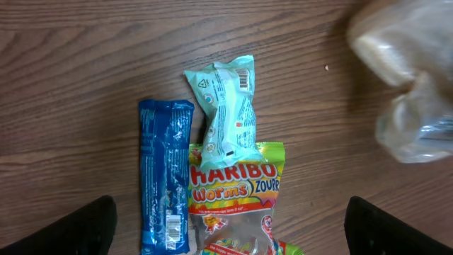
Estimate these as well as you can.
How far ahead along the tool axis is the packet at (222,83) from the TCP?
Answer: 17.2 centimetres.
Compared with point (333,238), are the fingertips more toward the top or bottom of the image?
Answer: Top.
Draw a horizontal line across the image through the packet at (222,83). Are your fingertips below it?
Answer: Yes.
